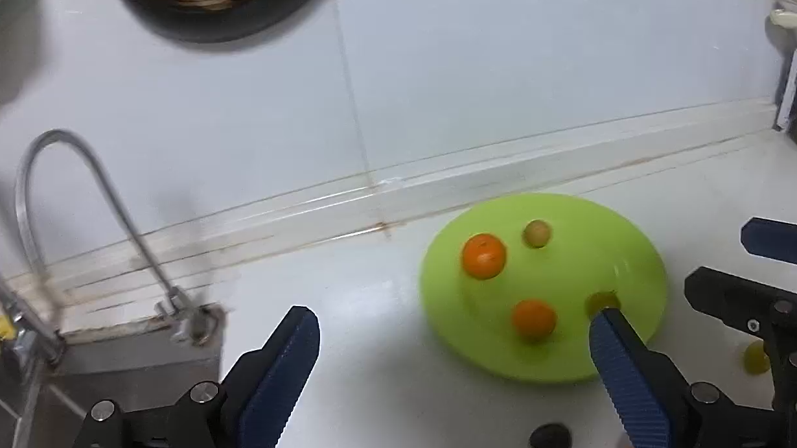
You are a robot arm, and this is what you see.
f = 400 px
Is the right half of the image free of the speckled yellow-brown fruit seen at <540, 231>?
No.
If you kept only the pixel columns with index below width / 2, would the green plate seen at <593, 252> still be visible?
No.
